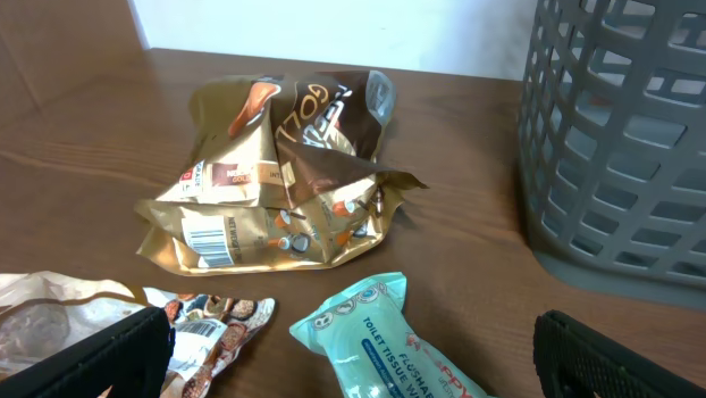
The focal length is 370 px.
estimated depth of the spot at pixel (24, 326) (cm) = 22.4
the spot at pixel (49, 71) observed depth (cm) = 52.0
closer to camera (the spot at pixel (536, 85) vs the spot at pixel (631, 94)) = spot at pixel (631, 94)
